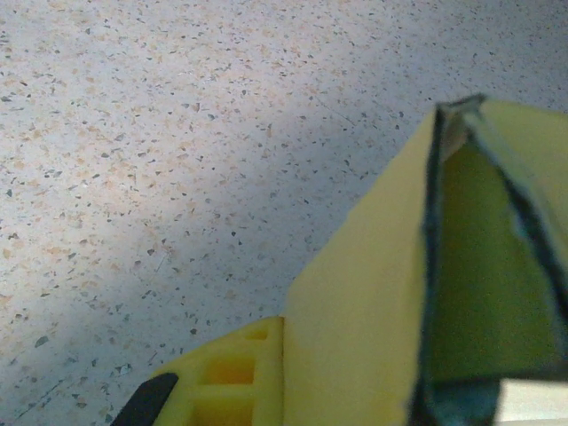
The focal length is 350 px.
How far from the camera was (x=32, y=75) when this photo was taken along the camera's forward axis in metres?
0.168

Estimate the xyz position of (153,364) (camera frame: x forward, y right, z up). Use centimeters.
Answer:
(13.1, -5.0, -5.8)

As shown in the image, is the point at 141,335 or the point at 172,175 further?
the point at 172,175

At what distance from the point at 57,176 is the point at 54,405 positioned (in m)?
0.091

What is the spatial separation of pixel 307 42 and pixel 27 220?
0.611 feet

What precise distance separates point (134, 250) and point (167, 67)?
10.5 centimetres

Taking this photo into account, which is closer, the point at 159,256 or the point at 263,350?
the point at 263,350

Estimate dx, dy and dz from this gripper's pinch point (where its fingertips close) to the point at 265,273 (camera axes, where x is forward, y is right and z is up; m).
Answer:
(0.063, -0.009, 0.007)

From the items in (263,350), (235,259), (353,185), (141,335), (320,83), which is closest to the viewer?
(263,350)

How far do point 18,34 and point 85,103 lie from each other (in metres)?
0.054

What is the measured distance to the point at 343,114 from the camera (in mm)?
206

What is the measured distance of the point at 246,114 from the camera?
0.620 feet

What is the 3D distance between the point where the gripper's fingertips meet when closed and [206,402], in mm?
38

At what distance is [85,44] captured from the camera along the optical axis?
183 millimetres

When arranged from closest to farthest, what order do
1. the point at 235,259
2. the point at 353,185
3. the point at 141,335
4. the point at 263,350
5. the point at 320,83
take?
the point at 263,350, the point at 141,335, the point at 235,259, the point at 353,185, the point at 320,83

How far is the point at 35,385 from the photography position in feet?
0.394

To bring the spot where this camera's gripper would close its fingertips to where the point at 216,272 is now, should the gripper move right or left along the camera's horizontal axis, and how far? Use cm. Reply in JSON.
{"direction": "left", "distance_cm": 3.1}

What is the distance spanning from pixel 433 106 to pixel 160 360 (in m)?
0.216

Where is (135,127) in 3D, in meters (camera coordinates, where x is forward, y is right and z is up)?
(0.170, -0.073, 0.042)

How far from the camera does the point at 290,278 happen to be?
6.20 inches

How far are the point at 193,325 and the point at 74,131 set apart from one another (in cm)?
10.7

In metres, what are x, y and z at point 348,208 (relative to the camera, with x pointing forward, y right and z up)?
(0.181, 0.034, 0.002)

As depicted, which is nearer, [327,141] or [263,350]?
[263,350]

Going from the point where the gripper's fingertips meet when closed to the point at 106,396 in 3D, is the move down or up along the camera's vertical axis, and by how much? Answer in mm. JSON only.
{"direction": "down", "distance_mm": 32}

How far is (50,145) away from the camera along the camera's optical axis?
0.156 metres

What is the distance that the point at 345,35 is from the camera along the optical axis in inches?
9.27

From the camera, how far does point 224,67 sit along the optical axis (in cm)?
19.9
